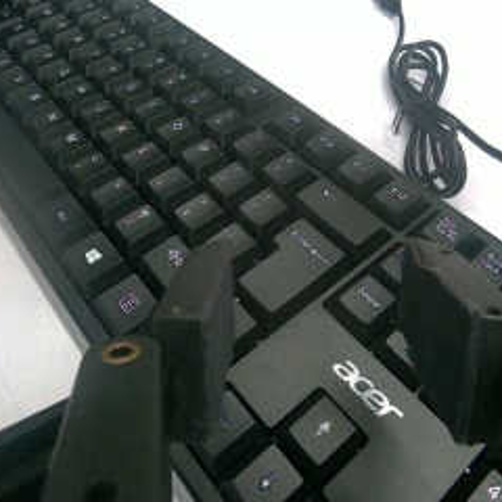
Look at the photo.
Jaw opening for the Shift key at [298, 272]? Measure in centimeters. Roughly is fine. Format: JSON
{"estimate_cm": 2}

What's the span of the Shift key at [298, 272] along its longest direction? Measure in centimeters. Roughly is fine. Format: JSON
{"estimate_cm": 4}

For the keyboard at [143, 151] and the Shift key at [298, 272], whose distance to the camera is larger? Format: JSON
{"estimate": "keyboard"}

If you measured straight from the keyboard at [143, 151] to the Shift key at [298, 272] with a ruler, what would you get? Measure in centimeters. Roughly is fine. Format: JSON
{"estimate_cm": 8}

